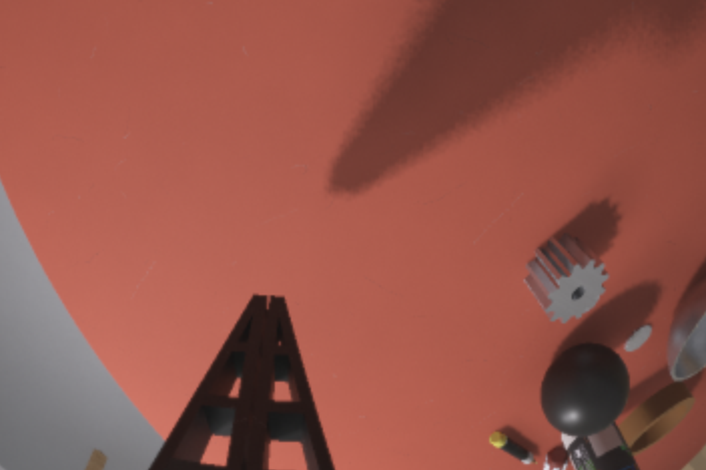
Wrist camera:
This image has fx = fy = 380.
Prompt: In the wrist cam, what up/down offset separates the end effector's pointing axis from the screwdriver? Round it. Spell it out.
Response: nine inches down

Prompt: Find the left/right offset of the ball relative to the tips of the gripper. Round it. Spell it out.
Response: six inches to the right

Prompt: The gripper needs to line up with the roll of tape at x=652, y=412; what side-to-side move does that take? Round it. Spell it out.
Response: thirteen inches to the right

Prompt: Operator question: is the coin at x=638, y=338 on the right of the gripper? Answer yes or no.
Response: yes

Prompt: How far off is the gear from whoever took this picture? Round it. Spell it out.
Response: five inches

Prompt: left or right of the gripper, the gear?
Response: right

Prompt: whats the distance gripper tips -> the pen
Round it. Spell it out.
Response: ten inches

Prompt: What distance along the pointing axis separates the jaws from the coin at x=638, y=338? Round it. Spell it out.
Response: one inch

